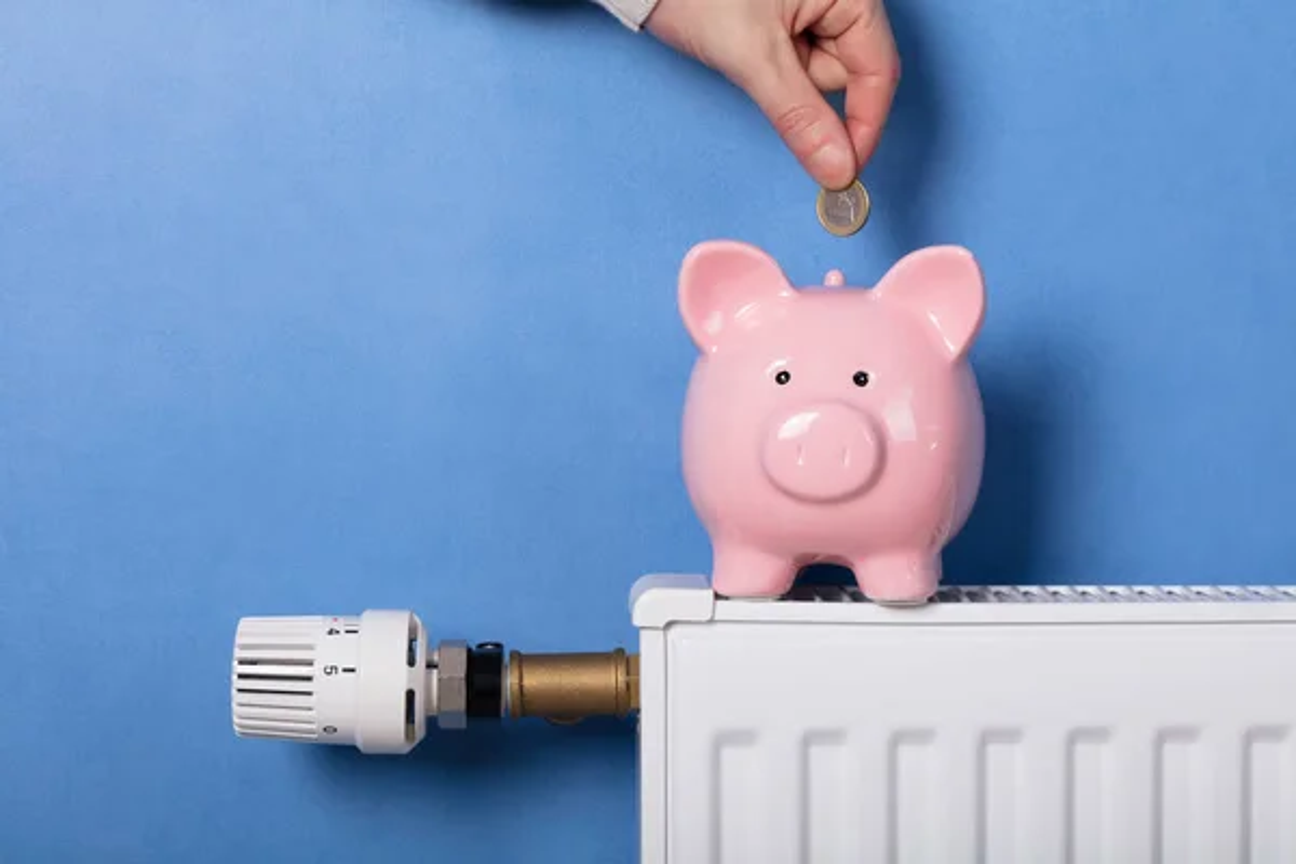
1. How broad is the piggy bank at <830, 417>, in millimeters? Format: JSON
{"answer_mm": 123}
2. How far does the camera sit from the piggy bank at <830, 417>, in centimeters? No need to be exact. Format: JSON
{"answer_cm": 87}
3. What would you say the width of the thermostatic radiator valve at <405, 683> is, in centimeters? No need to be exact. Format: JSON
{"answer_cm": 6}
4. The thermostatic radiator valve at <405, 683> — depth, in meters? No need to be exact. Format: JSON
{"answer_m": 0.95}
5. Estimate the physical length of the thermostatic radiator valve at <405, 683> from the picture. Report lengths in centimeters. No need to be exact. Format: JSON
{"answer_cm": 17}
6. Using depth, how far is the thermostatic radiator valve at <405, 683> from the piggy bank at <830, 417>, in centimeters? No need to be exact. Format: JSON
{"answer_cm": 22}
